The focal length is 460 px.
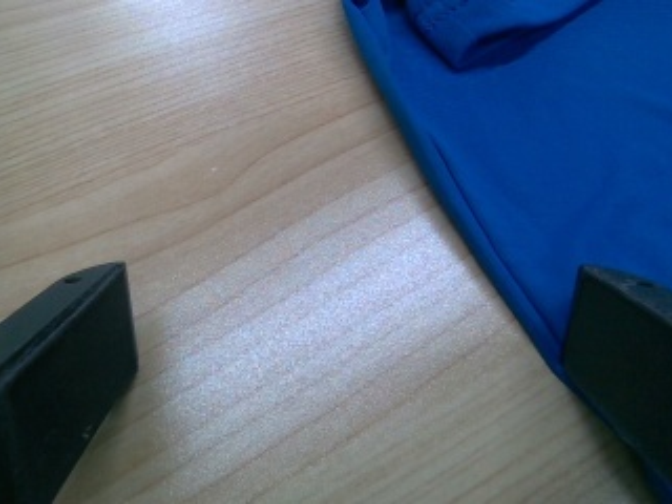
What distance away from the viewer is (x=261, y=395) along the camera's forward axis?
9.4 cm

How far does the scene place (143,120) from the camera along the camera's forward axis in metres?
0.125

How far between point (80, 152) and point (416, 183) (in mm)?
91

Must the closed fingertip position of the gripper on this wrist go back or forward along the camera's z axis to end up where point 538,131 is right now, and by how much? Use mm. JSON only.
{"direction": "forward", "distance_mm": 18}

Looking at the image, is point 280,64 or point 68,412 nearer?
point 68,412

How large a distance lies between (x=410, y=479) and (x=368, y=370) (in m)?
0.022

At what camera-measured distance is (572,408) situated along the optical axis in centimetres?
9.7

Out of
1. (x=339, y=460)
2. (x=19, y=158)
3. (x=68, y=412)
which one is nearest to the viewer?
(x=68, y=412)

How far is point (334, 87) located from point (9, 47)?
0.104 meters

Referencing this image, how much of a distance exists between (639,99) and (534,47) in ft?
0.112

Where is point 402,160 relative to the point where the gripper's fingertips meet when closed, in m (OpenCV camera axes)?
(0.014, -0.031, 0.011)

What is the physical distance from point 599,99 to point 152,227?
0.432ft

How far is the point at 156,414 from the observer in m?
0.091

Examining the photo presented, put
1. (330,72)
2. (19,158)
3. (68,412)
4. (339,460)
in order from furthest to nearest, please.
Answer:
1. (330,72)
2. (19,158)
3. (339,460)
4. (68,412)

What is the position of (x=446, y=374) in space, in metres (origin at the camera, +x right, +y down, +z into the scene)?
(0.023, 0.026, 0.098)

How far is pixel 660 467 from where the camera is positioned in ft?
0.228

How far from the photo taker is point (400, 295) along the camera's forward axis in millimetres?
106

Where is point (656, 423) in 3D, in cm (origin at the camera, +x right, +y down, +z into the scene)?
(4.7, 2.5, 7.0)

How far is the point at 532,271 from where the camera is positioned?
0.110 m

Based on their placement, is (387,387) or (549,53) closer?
(387,387)

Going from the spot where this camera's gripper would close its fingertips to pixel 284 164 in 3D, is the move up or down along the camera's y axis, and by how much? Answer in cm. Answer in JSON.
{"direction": "up", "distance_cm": 3.0}

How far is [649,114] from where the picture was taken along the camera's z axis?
136 millimetres

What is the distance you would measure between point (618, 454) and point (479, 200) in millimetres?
62

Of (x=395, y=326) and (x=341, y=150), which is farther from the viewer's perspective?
(x=341, y=150)

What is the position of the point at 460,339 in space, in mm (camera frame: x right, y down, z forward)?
(27, 19, 102)

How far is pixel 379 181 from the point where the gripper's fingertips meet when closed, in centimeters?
2.7

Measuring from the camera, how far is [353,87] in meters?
0.135
